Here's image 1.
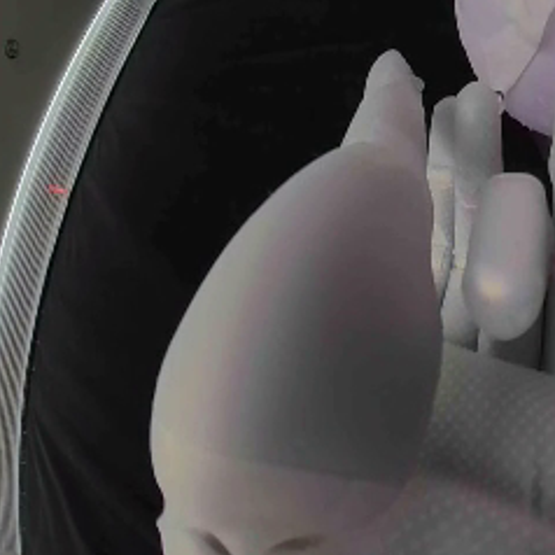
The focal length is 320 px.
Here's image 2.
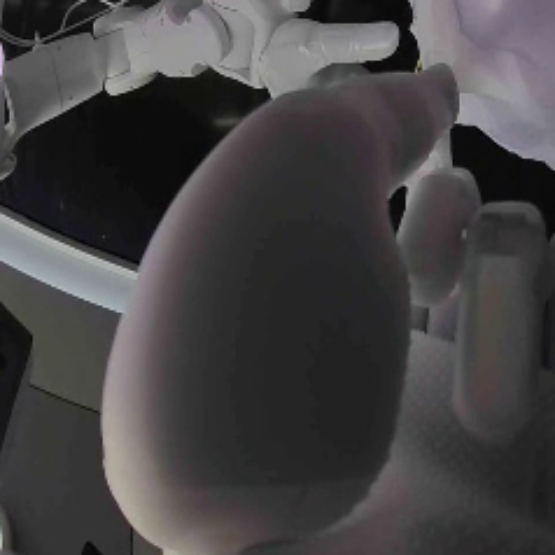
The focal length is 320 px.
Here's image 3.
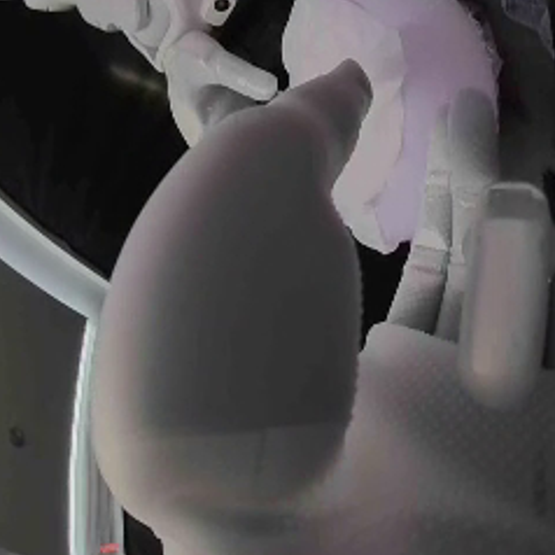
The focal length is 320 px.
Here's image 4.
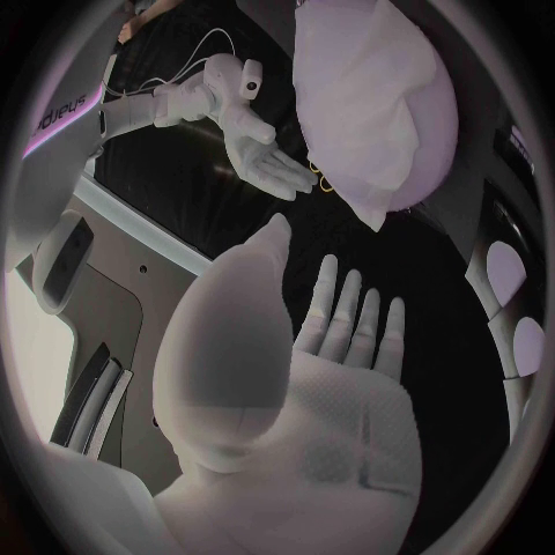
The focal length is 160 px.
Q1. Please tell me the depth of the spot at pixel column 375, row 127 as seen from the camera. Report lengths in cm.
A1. 7 centimeters

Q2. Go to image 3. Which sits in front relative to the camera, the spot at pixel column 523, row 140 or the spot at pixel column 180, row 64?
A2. the spot at pixel column 523, row 140

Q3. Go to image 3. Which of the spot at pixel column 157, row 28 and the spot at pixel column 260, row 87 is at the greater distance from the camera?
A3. the spot at pixel column 157, row 28

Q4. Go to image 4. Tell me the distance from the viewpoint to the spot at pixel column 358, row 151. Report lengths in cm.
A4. 9 centimeters

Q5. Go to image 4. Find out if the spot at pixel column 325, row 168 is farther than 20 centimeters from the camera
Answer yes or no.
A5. no

